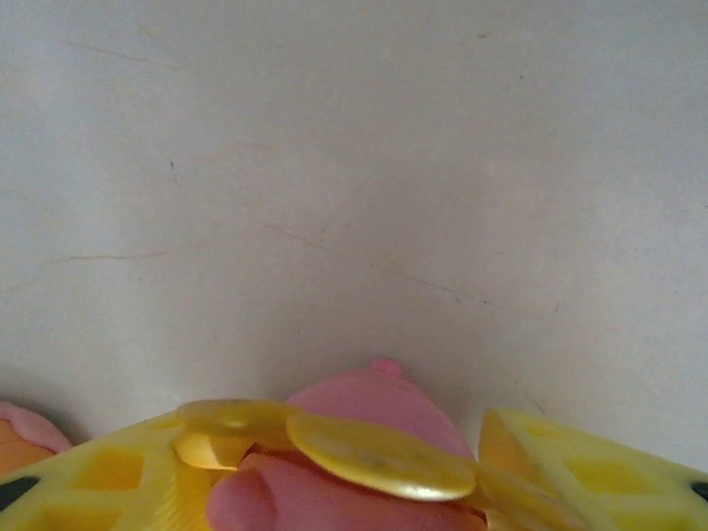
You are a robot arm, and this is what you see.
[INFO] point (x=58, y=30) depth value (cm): 10.4
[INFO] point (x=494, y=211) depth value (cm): 9.6
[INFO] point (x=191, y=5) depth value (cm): 9.9
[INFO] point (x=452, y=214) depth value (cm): 9.8
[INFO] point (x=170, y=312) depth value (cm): 10.8
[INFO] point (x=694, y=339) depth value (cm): 9.4
